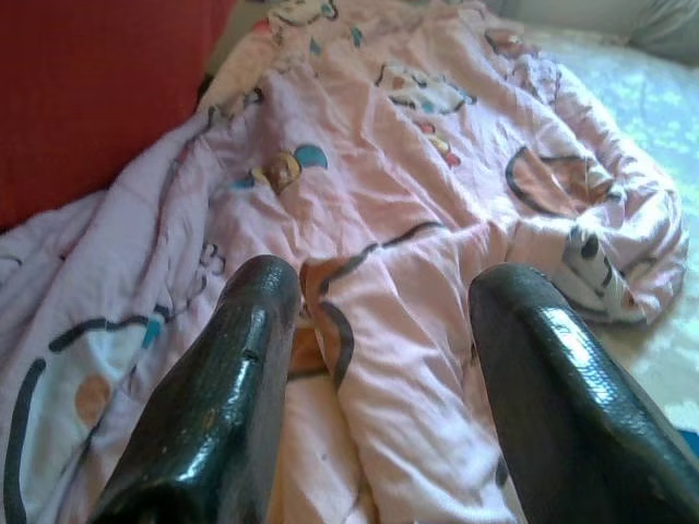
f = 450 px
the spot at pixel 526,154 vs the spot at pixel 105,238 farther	the spot at pixel 526,154
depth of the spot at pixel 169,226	17 in
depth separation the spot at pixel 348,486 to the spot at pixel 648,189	12 in
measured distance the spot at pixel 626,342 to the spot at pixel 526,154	13 in
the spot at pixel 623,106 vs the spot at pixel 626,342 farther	the spot at pixel 623,106
